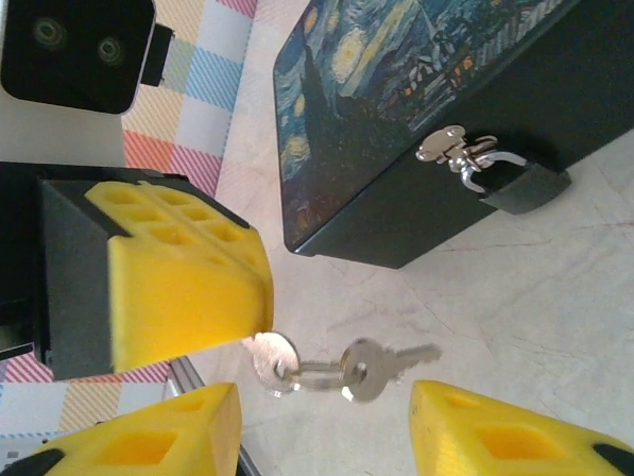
Depth to the padlock located at (521, 187), please. (Unit: mm)
Answer: Its depth is about 191 mm.
How far back from the lens is the pale hasp located at (441, 143)? (Unit: mm)
Answer: Roughly 174 mm from the viewpoint.
Could you figure out which of the spot at pixel (448, 293) and the spot at pixel (60, 207) is farther away?
Answer: It would be the spot at pixel (448, 293).
What's the camera's distance to the spot at pixel (583, 353)? (Unit: mm)
Answer: Somewhere near 183 mm.
For the log: distance between the spot at pixel (448, 293) and the pale hasp located at (441, 143)? (Unit: mm)
Answer: Around 112 mm, point to point.
How far is the padlock located at (521, 187) from the spot at pixel (60, 207)? (Unit: mm)
Answer: Around 182 mm, point to point.
Tell me the distance from the viewpoint to the spot at pixel (307, 318). (Unit: mm)
Answer: Roughly 387 mm.
Distance of the spot at pixel (460, 82) relative to the spot at pixel (127, 118)? (Unit: mm)
Answer: Somewhere around 662 mm.
